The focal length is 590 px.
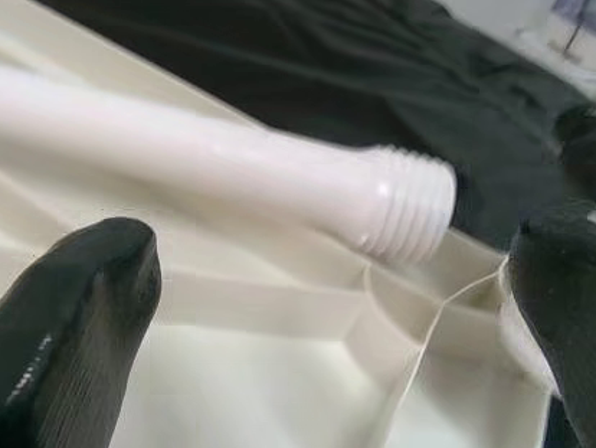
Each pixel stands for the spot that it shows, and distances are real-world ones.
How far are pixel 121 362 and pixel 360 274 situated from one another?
18.4cm

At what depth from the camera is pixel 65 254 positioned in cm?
8.0

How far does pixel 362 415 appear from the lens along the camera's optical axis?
0.233 m

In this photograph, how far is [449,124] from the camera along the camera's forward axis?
19.53 inches

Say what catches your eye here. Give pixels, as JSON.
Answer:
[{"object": "loose leg", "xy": [114, 139]}]

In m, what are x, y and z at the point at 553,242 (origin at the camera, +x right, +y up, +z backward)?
(0.038, -0.003, -0.088)

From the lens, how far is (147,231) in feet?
0.313

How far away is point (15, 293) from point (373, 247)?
189 mm

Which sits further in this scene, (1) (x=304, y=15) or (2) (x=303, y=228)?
(1) (x=304, y=15)

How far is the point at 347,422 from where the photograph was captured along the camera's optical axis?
230mm

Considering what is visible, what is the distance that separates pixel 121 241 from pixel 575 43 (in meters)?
1.066

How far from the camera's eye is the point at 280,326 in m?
0.259

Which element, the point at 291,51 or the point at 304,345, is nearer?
the point at 304,345

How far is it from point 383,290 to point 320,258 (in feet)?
0.103

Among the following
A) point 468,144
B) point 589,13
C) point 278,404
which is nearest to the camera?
point 278,404

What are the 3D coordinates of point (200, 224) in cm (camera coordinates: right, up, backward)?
(-4.4, 0.0, -26.8)

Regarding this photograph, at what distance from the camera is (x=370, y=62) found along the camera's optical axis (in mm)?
550

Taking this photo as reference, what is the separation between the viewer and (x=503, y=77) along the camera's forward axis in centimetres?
60.9
